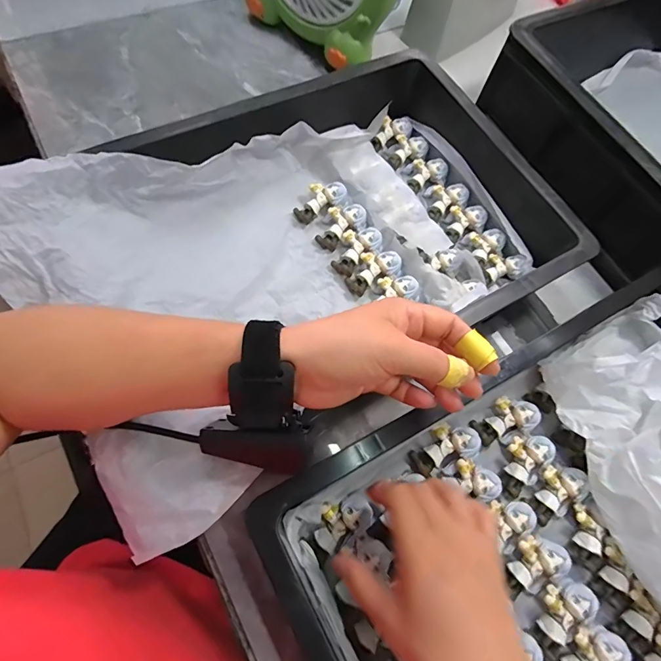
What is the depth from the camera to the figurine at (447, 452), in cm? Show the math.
Opposite edges: (408, 463), (478, 433)
Real size across the view ≈ 6.9 cm
Size in the image = √((478 - 408)² + (463 - 433)²) = 76 px
Focal length ≈ 400 px
Depth = focal length · real size / size in the image = 400 · 6.9 / 76 = 36.3 cm
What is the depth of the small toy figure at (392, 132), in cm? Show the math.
Opposite edges: (374, 136), (411, 136)
Real size across the view ≈ 4.5 cm
Size in the image = 411 - 374 = 37 px
Depth = focal length · real size / size in the image = 400 · 4.5 / 37 = 48.6 cm
